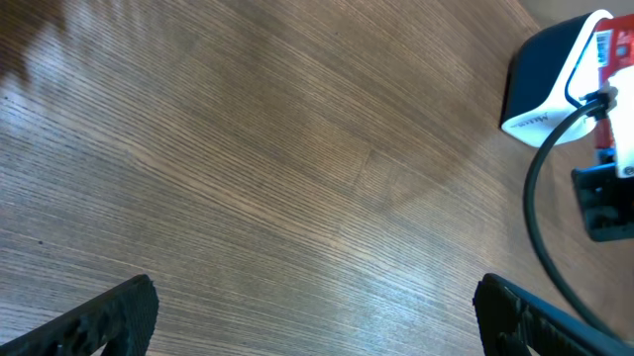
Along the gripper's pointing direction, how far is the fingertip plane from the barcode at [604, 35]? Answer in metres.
0.257 m
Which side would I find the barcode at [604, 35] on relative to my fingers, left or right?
right
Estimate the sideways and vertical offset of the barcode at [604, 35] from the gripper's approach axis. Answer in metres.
right: 0.269 m, up: 0.062 m
